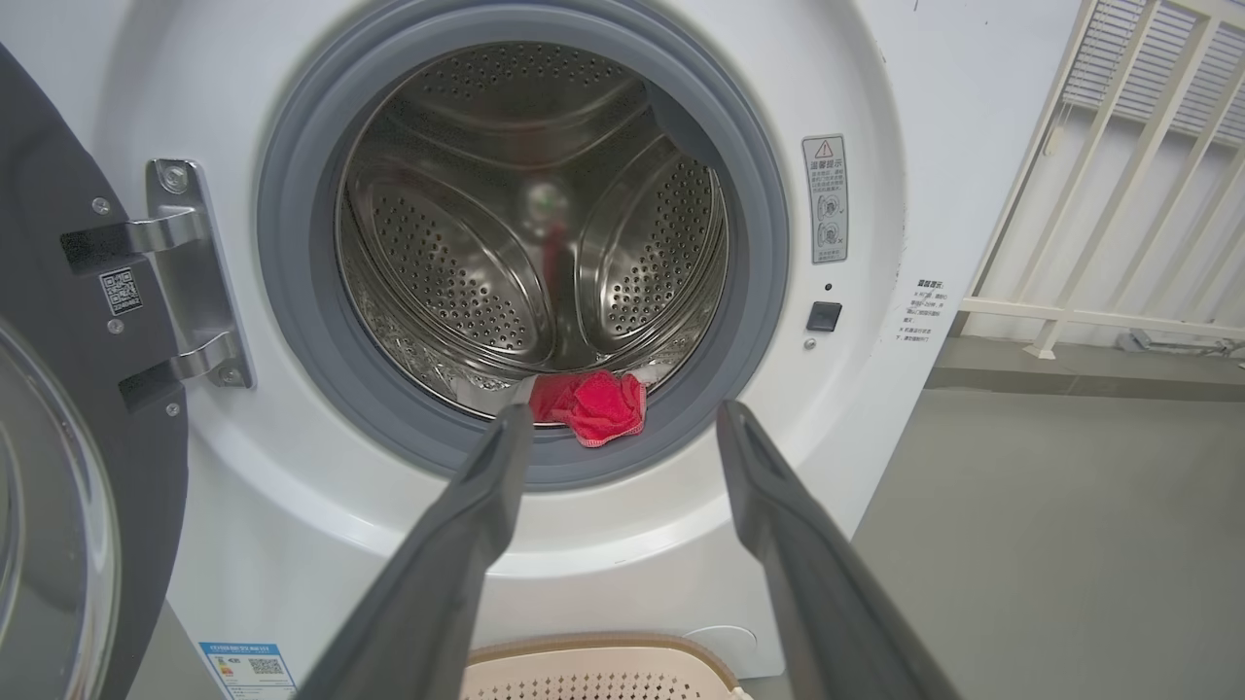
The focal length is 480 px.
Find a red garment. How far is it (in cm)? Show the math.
Pixel: (594, 402)
Endpoints: (587, 373), (587, 446)
Apparent size = 446 − 373 = 73 px
Real size ≈ 6.9 cm
Distance = focal length × real size ÷ apparent size = 480 × 6.9 ÷ 73 = 45.4 cm
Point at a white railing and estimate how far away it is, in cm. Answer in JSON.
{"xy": [1117, 251], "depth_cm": 138.3}
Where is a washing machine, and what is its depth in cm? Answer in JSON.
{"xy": [373, 207], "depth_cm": 60.3}
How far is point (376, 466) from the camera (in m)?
0.364
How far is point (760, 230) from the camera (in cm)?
31.3
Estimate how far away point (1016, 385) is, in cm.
143.3
